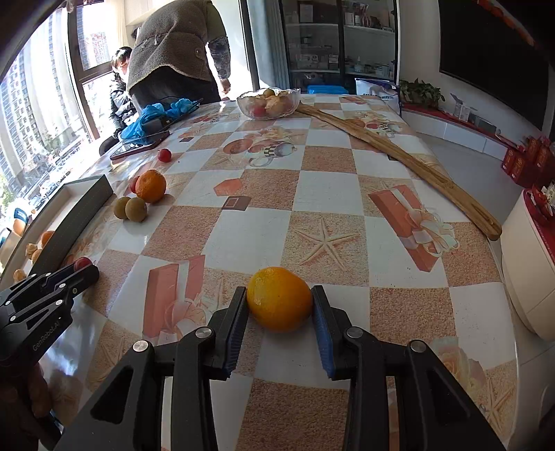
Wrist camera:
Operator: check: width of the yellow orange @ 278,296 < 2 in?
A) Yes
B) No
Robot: A) Yes
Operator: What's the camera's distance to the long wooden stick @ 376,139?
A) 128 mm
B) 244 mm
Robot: B) 244 mm
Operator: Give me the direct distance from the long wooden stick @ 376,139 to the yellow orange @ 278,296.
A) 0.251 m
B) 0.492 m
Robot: A) 0.251 m
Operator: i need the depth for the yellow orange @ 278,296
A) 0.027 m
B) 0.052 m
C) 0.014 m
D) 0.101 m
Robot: D) 0.101 m
